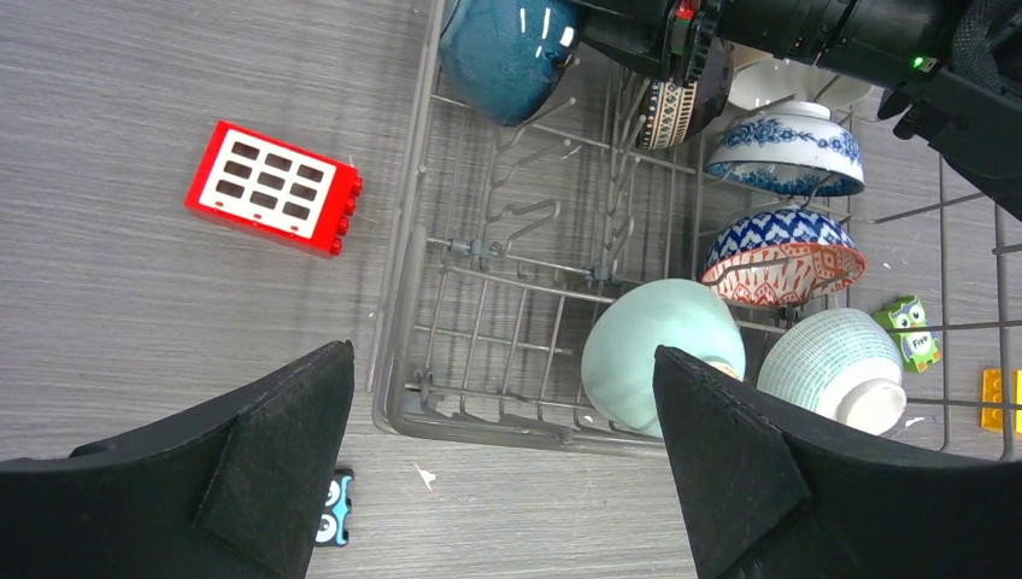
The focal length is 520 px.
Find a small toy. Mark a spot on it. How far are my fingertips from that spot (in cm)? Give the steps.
Where the fingertips would meet: pixel (502, 355), depth ≈ 14.9 cm
Small toy: pixel (271, 189), depth ≈ 35.1 cm
Forward = object depth − fingertip depth = 35.1 − 14.9 = 20.2 cm
Right of the fingertips ≈ -15.9 cm
Down from the fingertips ≈ -8.7 cm
Straight-line distance = √(forward² + right² + down²) = √(20.2² + (-15.9)² + (-8.7)²) = 27.1 cm
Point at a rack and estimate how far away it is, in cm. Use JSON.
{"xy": [474, 250], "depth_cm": 36.4}
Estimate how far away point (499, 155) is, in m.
0.43
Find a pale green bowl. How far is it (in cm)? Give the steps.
Pixel: (671, 313)
Opposite edges: (592, 401), (726, 306)
Span in pixels = √((726 − 592)² + (401 − 306)²) = 164 px
Physical span ≈ 11.0 cm
Depth = focal length × physical span / span in pixels = 520 × 11.0 / 164 = 34.9 cm
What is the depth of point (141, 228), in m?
0.35
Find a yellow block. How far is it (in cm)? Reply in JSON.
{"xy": [991, 419], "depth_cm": 55.5}
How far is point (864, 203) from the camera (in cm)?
55.0
